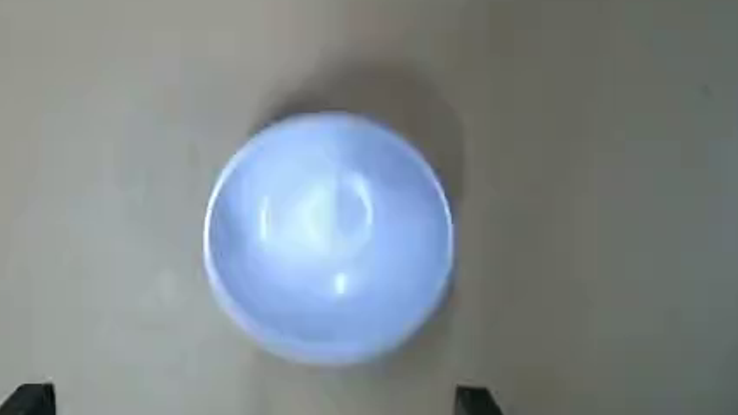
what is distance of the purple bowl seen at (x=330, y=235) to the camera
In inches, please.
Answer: roughly 16.4 inches
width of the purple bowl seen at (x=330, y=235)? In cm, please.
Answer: roughly 14.2 centimetres
